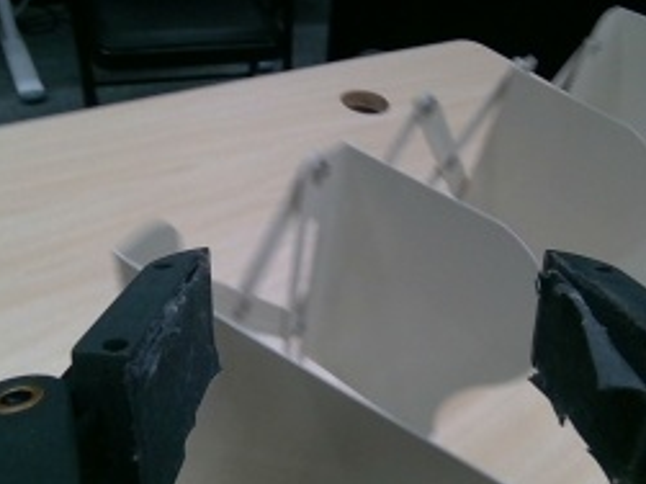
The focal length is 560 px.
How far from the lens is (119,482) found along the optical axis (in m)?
0.071

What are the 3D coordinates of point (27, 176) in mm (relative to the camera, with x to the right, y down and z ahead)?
(-221, -49, 419)

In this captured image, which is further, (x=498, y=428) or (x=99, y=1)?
(x=99, y=1)

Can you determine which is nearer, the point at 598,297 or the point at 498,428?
the point at 598,297

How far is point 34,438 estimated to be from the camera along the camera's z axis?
59 millimetres

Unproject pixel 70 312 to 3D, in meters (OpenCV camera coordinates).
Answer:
(-0.149, 0.042, 0.330)

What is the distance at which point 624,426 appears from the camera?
74 mm

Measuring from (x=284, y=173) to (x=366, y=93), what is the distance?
6.95 inches

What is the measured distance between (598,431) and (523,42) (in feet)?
4.668

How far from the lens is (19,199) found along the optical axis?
1.309 ft

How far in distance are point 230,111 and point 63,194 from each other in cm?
17.8

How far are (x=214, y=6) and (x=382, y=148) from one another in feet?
2.966

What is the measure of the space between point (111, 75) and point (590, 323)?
1435 millimetres

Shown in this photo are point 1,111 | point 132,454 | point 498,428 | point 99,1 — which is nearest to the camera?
point 132,454

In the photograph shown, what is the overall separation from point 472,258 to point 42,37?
212.4 cm

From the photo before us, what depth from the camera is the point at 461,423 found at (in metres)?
0.306

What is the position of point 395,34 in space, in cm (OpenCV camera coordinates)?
(20.9, -59.6, 162.8)

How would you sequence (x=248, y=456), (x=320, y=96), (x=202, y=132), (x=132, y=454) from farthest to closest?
(x=320, y=96)
(x=202, y=132)
(x=248, y=456)
(x=132, y=454)

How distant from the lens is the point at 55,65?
1806 millimetres

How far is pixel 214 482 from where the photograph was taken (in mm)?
203

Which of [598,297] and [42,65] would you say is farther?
[42,65]

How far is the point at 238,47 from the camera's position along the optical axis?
1.168 meters

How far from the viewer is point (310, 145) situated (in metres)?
0.498
